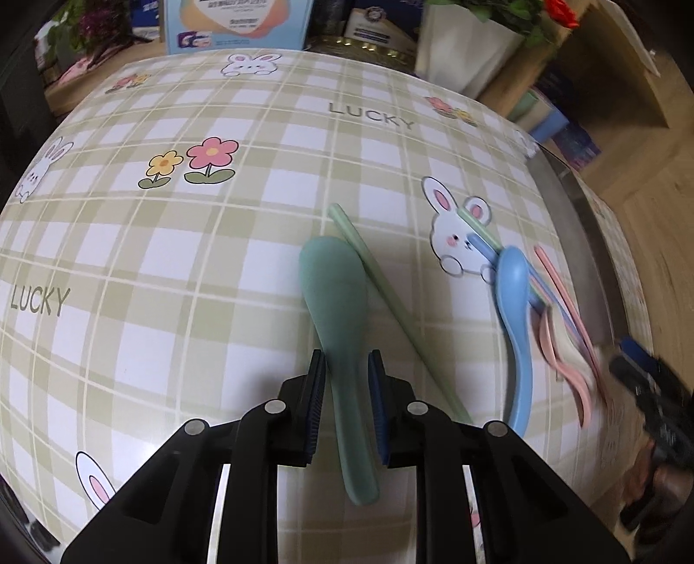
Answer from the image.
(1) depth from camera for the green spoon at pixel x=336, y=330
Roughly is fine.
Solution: The camera is 0.14 m from the green spoon at pixel x=336, y=330.
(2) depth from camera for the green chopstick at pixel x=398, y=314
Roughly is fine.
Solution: The camera is 0.15 m from the green chopstick at pixel x=398, y=314.
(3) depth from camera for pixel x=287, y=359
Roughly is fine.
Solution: The camera is 0.13 m from pixel x=287, y=359.
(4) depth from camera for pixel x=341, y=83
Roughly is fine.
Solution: The camera is 0.25 m from pixel x=341, y=83.
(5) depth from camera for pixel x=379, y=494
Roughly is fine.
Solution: The camera is 0.11 m from pixel x=379, y=494.
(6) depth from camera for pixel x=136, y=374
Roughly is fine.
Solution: The camera is 0.10 m from pixel x=136, y=374.
